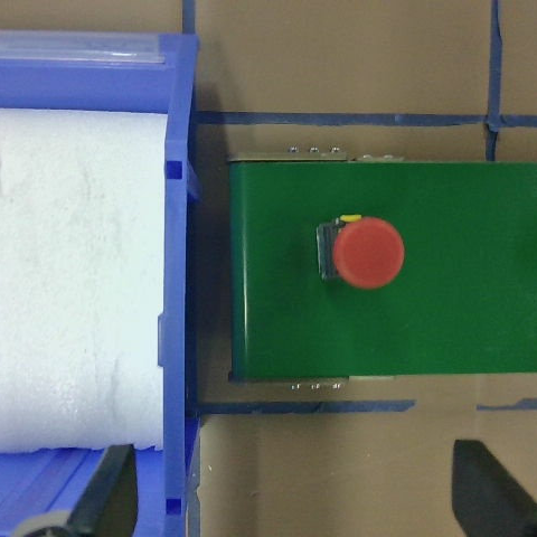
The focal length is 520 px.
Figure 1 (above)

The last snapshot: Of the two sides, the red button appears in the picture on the right.
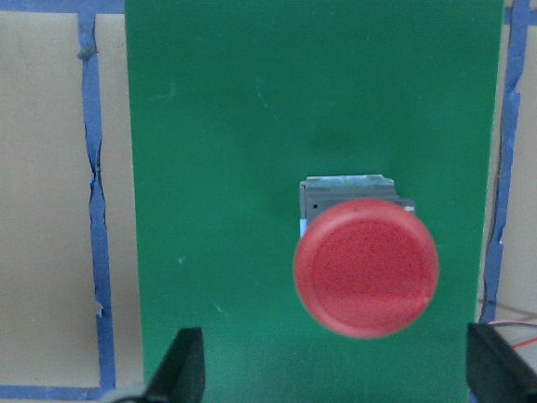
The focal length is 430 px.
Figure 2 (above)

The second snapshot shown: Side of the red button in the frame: right.
